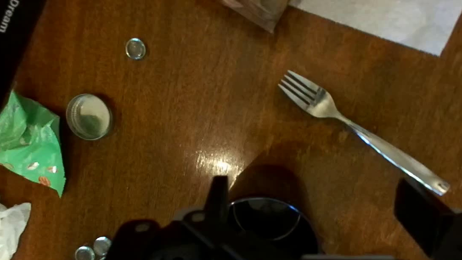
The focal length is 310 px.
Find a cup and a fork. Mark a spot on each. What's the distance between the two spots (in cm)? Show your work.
Cup: pixel (270, 214), depth ≈ 28.8 cm
Fork: pixel (385, 149), depth ≈ 27.6 cm
Difference across the image ≈ 11.7 cm
Depth difference = 28.8 − 27.6 = 1.2 cm
Straight-line distance = √(difference across the image² + depth difference²) = √(11.7² + 1.2²) = 11.8 cm
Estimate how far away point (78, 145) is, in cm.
31.1
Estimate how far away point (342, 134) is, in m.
0.286
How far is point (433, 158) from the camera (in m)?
0.282
